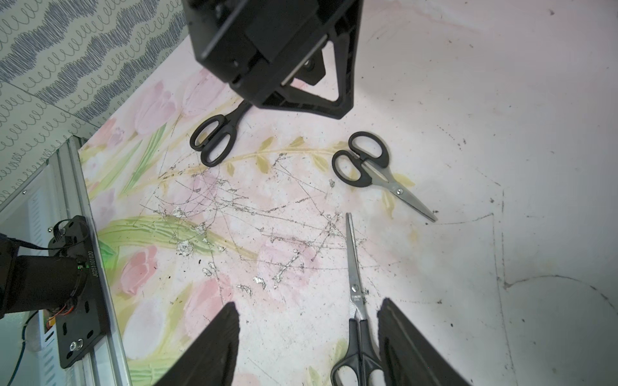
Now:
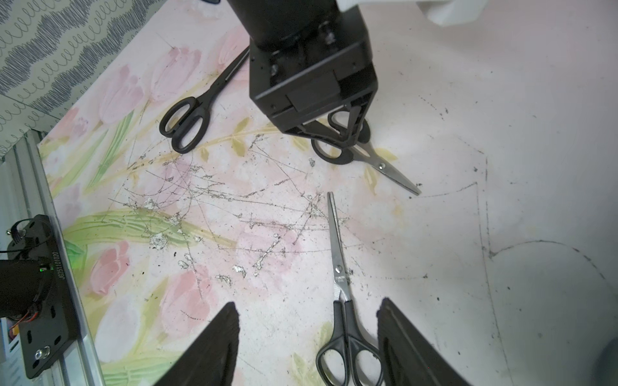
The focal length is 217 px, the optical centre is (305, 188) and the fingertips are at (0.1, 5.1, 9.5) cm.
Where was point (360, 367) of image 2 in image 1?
[373, 384]
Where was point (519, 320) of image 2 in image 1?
[533, 354]
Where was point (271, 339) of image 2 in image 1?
[288, 350]
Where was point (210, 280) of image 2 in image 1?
[231, 289]
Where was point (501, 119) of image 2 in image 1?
[519, 153]
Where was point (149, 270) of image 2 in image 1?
[175, 275]
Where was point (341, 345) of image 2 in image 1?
[356, 362]
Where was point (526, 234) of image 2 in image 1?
[541, 267]
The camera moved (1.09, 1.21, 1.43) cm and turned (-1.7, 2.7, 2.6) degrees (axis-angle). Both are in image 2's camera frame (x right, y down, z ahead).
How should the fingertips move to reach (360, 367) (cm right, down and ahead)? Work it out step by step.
Match in image 1: (373, 384)
Lens distortion: small
Without the rotation = (373, 384) rotated by (1.7, -2.7, -2.6) degrees = (369, 367)
Parallax in x = 369 - 360 = 9 px, too small to triangulate
Depth ≈ 17.3 cm
Right of the camera ≈ 4.4 cm
Down from the camera ≈ 13.3 cm
Offset = (right, down, depth) - fingertips = (4.4, 13.3, 17.3) - (0.1, 5.1, 9.5) = (4.3, 8.2, 7.8) cm
Between the fingers? no
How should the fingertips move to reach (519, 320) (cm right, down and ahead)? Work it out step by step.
Match in image 1: (533, 354)
Lens distortion: small
Without the rotation = (533, 354) rotated by (1.7, -2.7, -2.6) degrees = (515, 327)
Parallax in y = 327 - 320 = 7 px, too small to triangulate
Depth ≈ 15.4 cm
Right of the camera ≈ 15.2 cm
Down from the camera ≈ 8.8 cm
Offset = (right, down, depth) - fingertips = (15.2, 8.8, 15.4) - (0.1, 5.1, 9.5) = (15.1, 3.7, 5.9) cm
Between the fingers? no
